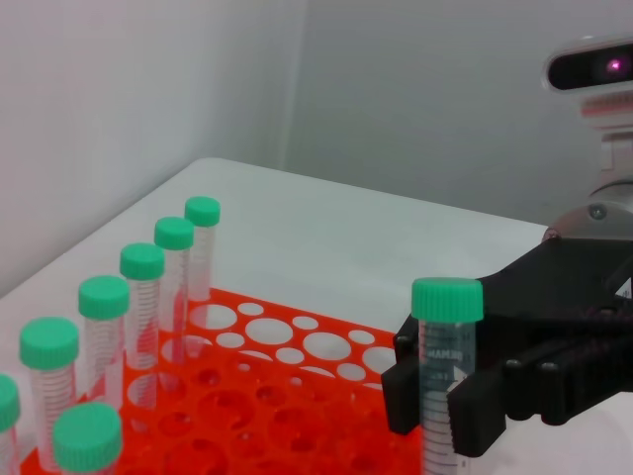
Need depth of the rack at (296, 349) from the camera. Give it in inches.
15.3 inches
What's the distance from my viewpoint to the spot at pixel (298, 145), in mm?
1079 millimeters
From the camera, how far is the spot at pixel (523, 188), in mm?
1025 millimeters
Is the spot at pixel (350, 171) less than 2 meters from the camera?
Yes
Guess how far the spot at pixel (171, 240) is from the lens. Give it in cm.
33.3 centimeters
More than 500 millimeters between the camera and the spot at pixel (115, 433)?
No
